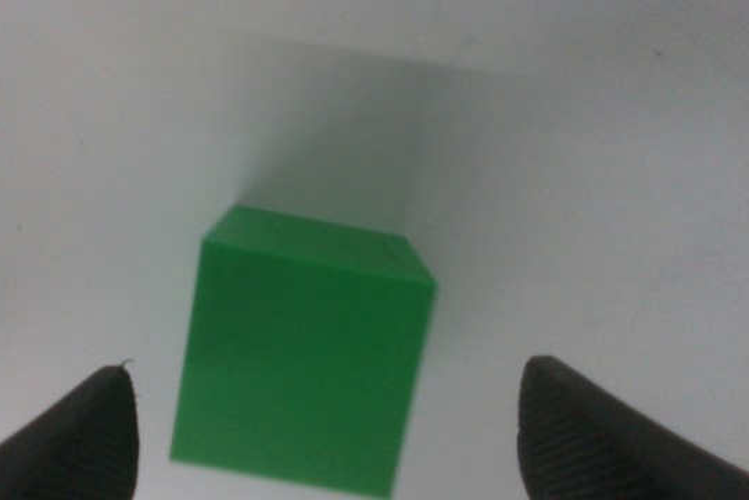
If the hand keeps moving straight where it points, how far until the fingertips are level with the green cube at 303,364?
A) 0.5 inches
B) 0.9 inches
A) 0.5 inches
